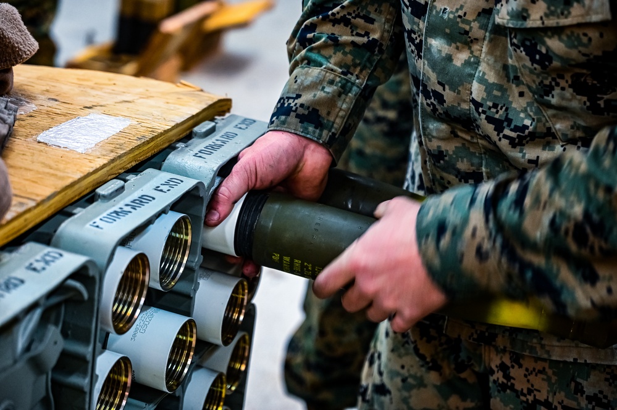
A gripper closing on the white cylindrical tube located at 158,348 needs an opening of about 7.8 centimeters.
